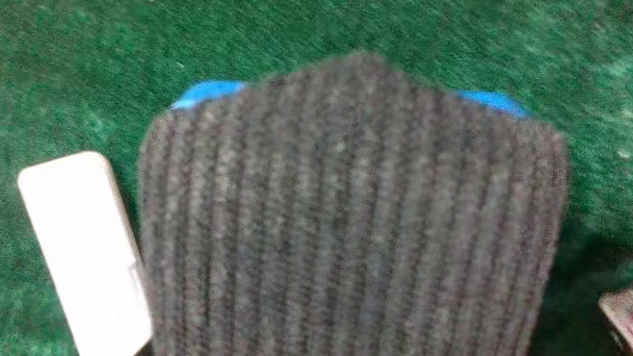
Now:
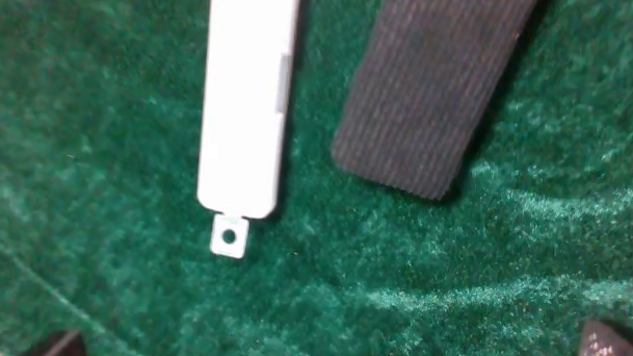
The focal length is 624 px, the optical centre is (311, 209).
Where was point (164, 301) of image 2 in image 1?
out of view
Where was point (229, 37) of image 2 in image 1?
[66, 272]
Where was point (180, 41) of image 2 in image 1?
[33, 285]
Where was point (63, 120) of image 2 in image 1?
out of view
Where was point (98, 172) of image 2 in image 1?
out of view
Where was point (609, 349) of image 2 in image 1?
on the gripper
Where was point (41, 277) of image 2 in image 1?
out of view
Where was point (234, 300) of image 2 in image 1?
out of view
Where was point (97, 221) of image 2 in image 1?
out of view
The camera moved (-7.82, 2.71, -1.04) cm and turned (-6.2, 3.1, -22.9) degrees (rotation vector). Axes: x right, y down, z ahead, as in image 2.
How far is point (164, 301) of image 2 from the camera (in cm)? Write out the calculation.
In image 1: out of view, so can't triangulate
Depth ≈ 32.8 cm
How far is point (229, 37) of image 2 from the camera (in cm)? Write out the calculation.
In image 1: (66, 272)
Lens distortion: small
Corrected for the turn = (66, 272) rotated by (6.2, -3.1, 22.9) degrees = (34, 97)
Parallax in x = 34 − 229 = -195 px
Pixels from centre = 34 − 311 = -277 px
Depth = (focal length × move right − pixels from centre × move ahead) ÷ parallax = (624 × (-7.82) − (-277) × (-1.04)) ÷ (-195) = (-4879.68 − 288.08) ÷ (-195) = -5167.76 ÷ (-195) = 26.5 cm
